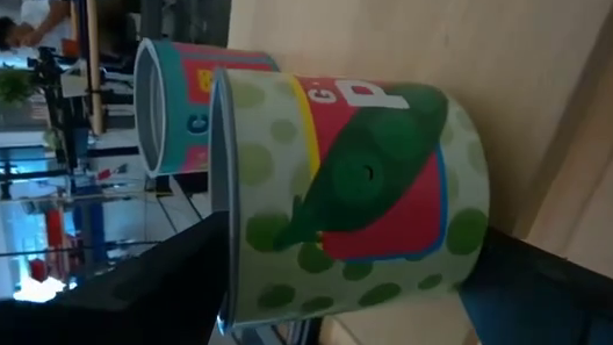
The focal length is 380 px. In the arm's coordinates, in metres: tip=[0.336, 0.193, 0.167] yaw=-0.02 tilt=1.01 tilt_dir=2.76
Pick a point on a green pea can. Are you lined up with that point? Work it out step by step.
Green pea can: at (344, 200)
Going straight down, the gripper lands at: (595, 195)
Offset right in the picture ≈ 0.025 m (measured parallel to the ground, though from here the point appears left of the landing spot)
Offset up in the picture ≈ 0.014 m
Picture right, in the arm's axes = (cos(yaw), sin(yaw)) = (cos(-0.02), sin(-0.02)) = (1.000, -0.020)
Picture up, in the arm's axes = (-sin(yaw), cos(yaw)) = (0.020, 1.000)
Move = offset right · picture right + offset up · picture up = 0.025 · (1.000, -0.020) + 0.014 · (0.020, 1.000) = (0.025, 0.013) m
New position = tip + move = (0.336, 0.193) + (0.025, 0.013) = (0.361, 0.206) m
Distance to move = √(0.025² + 0.013²) = 0.028 m
Lined up (within 0.02 m)? 0.028 ≥ 0.02, so no
